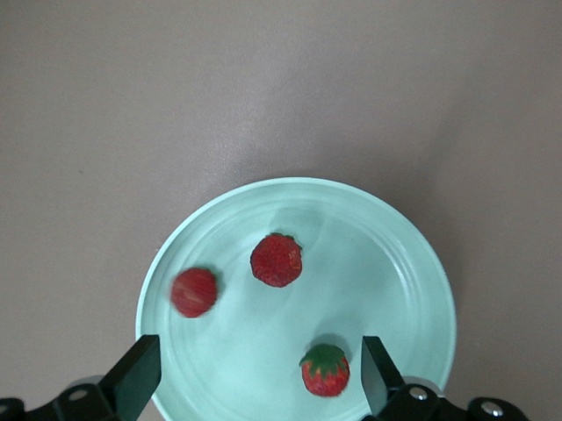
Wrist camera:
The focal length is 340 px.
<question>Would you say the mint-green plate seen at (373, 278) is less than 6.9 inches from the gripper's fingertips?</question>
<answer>yes</answer>
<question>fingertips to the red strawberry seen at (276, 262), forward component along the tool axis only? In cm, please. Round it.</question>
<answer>about 4 centimeters</answer>
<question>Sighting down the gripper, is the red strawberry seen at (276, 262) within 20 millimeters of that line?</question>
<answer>no</answer>
